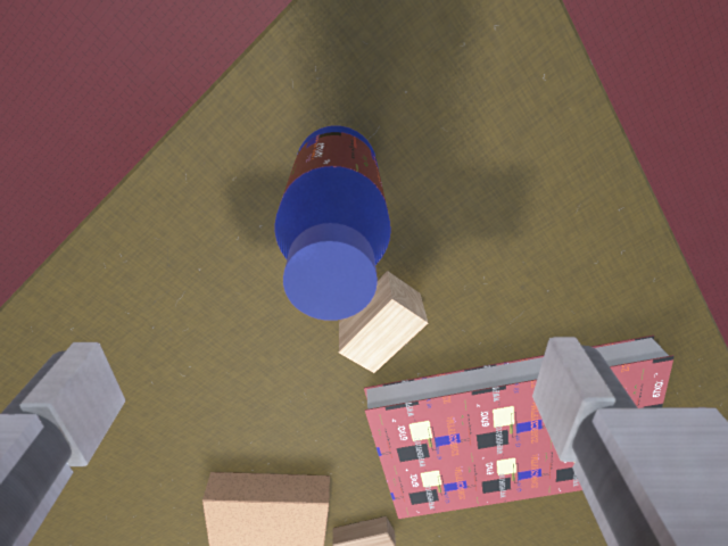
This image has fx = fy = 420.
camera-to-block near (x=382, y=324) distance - 257 millimetres
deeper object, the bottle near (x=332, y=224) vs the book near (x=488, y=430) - The book
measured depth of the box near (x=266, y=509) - 364 millimetres
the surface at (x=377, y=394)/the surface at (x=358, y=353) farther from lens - The surface at (x=377, y=394)
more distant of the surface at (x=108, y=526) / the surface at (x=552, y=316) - The surface at (x=108, y=526)
